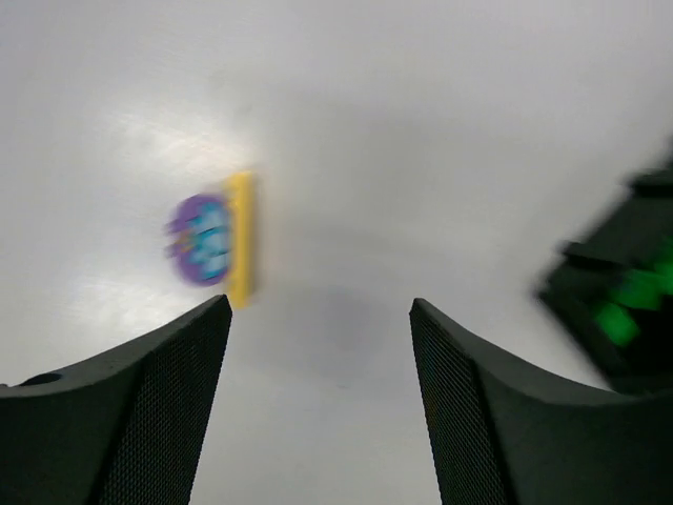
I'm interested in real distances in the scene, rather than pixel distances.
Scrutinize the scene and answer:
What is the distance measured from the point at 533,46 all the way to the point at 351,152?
168 mm

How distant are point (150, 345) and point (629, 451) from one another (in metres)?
0.091

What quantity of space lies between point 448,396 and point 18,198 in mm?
310

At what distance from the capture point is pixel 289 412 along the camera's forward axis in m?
0.335

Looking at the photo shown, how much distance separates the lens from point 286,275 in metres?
0.317

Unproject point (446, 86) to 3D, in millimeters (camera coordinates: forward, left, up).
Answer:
(314, -85, 129)

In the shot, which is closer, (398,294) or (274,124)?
(274,124)

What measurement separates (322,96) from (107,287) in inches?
8.23

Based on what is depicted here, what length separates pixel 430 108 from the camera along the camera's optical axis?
31.5cm

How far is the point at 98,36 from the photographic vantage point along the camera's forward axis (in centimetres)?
27.0

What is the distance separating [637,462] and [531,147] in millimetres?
335

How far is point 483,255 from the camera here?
0.341 meters

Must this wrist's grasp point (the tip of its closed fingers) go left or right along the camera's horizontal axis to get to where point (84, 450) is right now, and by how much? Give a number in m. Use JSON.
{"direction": "left", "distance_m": 0.034}

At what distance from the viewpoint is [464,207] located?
332 mm

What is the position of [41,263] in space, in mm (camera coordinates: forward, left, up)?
(286, 206, -6)

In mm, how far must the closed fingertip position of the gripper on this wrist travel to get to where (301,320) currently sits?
180

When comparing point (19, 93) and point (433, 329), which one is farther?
point (19, 93)

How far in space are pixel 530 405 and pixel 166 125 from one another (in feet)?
0.956

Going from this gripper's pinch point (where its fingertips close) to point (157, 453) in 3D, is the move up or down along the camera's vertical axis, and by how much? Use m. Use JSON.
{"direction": "down", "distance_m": 0.027}

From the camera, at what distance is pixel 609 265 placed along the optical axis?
323 millimetres

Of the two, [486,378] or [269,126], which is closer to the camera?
[486,378]

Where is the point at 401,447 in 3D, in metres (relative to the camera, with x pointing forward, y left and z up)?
(0.358, -0.058, -0.168)

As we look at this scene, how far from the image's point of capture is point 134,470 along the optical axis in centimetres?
8.0

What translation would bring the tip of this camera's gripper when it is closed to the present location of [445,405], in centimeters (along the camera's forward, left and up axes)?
(-4.4, -3.4, -2.1)

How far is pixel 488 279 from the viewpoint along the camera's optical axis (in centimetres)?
34.6

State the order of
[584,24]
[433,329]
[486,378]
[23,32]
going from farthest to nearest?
[584,24]
[23,32]
[433,329]
[486,378]

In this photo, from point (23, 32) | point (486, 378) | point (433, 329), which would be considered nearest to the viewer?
point (486, 378)
